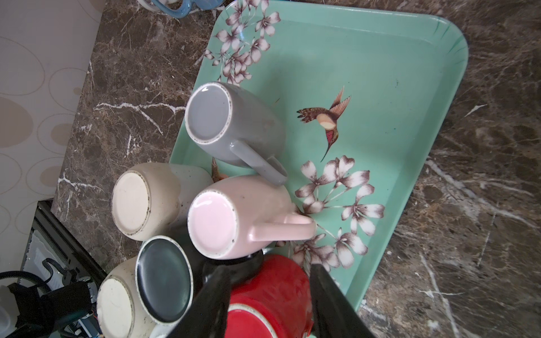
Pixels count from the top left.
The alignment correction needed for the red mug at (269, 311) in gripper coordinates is 1 mm to the left and 80 mm down.
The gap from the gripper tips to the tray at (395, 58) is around 238 mm.
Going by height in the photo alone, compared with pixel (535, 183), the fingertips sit lower.
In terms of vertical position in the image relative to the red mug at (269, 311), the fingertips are further up.
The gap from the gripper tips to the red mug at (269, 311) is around 84 mm.
